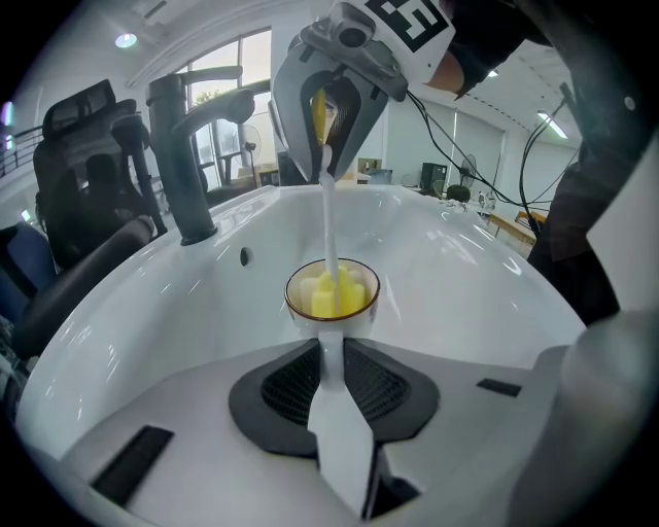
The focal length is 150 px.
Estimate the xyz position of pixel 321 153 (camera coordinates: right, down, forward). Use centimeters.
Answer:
(-0.7, -9.4, 11.6)

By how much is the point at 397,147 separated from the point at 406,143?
0.211 meters

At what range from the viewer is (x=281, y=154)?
90.92 inches

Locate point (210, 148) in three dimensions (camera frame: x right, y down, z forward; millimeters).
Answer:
(-3032, -2917, 2801)

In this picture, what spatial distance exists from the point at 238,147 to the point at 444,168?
470.9 centimetres

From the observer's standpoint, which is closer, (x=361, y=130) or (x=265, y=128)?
(x=361, y=130)

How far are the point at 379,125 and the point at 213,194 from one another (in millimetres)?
3261

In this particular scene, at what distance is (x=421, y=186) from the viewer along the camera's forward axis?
3012mm

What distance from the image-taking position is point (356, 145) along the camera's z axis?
0.120 metres

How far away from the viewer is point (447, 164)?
2.684 metres

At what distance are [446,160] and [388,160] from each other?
4.631 ft

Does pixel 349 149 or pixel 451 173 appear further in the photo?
pixel 451 173

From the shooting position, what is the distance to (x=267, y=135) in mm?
2654

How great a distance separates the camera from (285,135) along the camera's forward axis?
0.110 m

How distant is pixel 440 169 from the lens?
2.627 meters

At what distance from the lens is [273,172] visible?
2.842 metres
